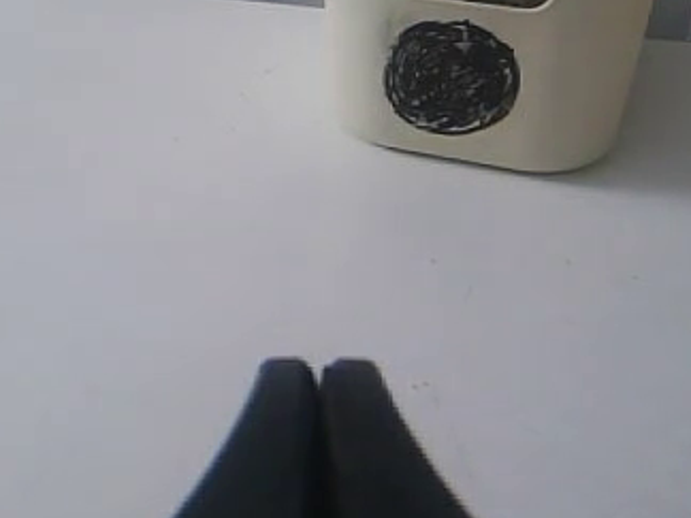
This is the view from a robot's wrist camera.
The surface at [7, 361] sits 43.5 cm from the camera.
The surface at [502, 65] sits 56.0 cm from the camera.
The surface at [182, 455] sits 39.4 cm from the camera.
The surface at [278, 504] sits 8.8 cm from the camera.
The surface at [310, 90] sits 67.4 cm from the camera.
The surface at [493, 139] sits 58.4 cm from the camera.
